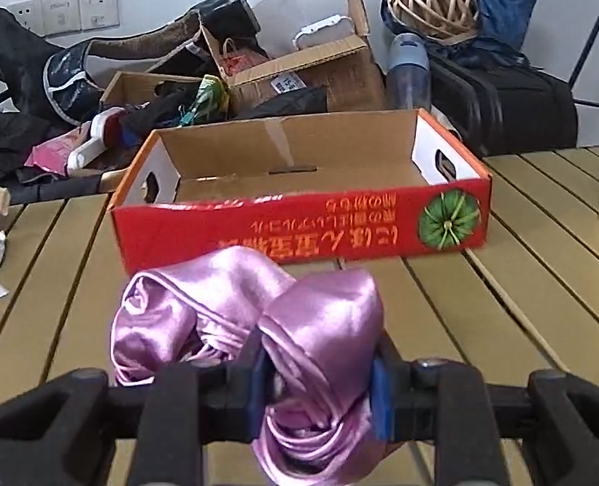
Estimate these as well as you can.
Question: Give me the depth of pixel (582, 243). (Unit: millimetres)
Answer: It's about 483 mm away.

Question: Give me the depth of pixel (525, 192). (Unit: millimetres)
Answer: It's about 588 mm away.

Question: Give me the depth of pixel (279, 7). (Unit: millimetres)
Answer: It's about 982 mm away.

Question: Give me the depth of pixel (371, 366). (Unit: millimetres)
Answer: It's about 128 mm away.

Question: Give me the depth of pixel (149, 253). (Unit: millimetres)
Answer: It's about 462 mm away.

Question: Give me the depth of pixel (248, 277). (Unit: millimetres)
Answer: It's about 162 mm away.

